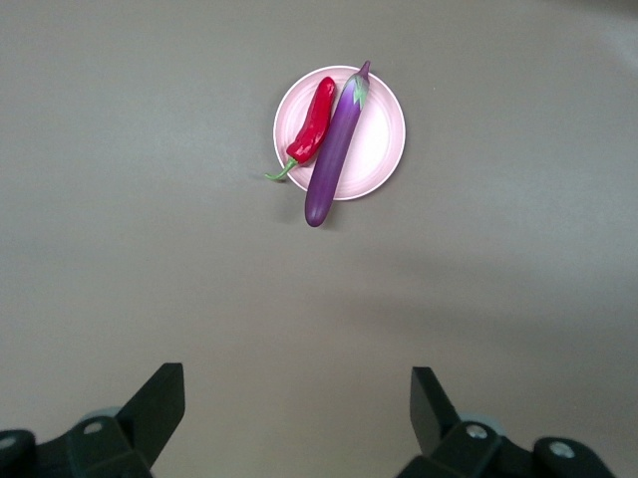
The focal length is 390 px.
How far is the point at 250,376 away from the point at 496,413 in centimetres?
42.5

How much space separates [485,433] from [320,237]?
52.6 centimetres

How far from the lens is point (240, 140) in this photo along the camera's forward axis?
60.6cm

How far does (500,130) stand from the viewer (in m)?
0.599

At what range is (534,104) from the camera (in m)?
0.593

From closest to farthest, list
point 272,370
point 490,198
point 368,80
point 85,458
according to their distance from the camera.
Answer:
point 85,458
point 368,80
point 490,198
point 272,370

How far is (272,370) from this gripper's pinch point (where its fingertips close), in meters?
0.517

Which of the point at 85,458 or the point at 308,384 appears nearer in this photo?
the point at 85,458

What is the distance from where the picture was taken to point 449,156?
1.984 feet

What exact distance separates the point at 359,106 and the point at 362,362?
409 millimetres

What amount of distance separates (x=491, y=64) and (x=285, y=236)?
1.362 ft

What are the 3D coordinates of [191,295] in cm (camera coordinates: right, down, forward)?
(-21.5, 8.6, 63.7)

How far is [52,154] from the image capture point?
61.0 cm

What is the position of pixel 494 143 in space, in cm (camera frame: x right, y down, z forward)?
(27.0, -15.6, 60.1)

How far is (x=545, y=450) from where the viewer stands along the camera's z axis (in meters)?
0.096

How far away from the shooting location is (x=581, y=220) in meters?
0.614

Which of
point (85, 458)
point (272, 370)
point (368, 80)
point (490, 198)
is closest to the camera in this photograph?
point (85, 458)

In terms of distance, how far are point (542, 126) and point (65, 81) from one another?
747mm

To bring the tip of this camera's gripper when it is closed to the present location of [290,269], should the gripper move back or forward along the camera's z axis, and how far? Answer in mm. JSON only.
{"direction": "forward", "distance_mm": 465}

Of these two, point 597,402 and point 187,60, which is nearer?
point 187,60

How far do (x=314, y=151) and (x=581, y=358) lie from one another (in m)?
0.559

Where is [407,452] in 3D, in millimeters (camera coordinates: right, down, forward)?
(148, 365, 669)

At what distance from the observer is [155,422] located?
0.410 ft

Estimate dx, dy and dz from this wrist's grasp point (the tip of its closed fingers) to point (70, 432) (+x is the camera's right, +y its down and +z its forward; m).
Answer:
(-0.058, -0.011, -0.061)

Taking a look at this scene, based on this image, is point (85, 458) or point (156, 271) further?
point (156, 271)

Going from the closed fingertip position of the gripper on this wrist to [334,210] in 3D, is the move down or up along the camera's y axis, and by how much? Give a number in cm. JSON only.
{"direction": "up", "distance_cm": 11.4}

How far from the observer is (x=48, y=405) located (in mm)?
666
